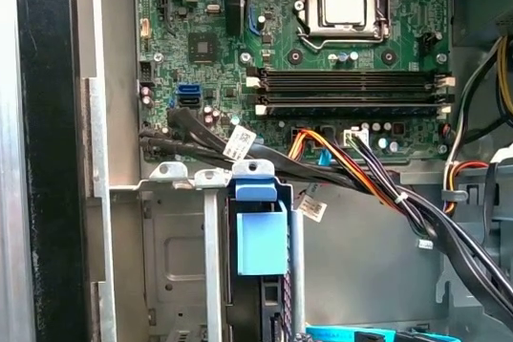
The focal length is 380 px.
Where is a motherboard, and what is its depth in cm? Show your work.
Location: (272, 55)
Edge pixels: (138, 70), (448, 70)
Size in the image = 448 - 138 = 310 px
Physical size ≈ 24.3 cm
Depth = focal length * physical size / size in the image = 380 * 24.3 / 310 = 29.8 cm
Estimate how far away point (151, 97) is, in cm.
28.5
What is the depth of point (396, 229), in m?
0.33
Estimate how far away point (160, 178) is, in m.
0.15
